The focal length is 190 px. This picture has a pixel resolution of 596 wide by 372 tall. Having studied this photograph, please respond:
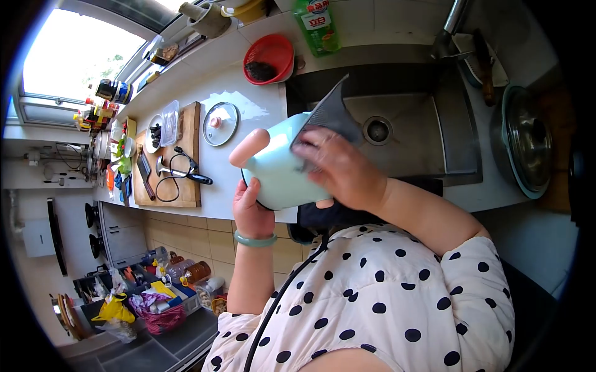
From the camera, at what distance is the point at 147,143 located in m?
0.706

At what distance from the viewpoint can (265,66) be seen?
0.496 meters

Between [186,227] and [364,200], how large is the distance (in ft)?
6.560

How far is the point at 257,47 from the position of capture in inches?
19.83

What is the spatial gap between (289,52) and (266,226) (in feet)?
1.489

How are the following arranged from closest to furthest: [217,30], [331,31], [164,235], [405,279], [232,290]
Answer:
[405,279] < [232,290] < [331,31] < [217,30] < [164,235]

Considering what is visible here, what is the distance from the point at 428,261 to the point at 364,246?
0.120 meters

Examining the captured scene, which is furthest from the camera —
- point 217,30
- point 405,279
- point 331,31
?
point 217,30

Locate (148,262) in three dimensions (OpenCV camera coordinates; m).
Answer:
(-1.777, 1.028, 1.680)

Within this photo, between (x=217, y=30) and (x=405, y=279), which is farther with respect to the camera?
(x=217, y=30)

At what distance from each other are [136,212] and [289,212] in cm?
257.5

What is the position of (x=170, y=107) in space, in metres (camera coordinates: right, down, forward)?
(-0.486, -0.284, 0.606)

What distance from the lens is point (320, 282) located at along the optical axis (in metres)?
0.263

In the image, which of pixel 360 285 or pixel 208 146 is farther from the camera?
pixel 208 146

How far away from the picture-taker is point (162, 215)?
1829 millimetres

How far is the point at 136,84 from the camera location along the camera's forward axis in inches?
25.32

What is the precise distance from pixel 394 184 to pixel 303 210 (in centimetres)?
29.4

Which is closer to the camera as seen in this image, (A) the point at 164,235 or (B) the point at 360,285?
(B) the point at 360,285

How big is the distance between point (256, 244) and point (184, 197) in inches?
18.59

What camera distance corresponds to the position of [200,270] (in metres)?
1.511

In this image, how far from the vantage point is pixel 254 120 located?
56.2 cm

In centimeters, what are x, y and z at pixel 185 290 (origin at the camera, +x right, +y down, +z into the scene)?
(-105.4, 110.5, 143.3)

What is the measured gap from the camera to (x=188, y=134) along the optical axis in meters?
0.626
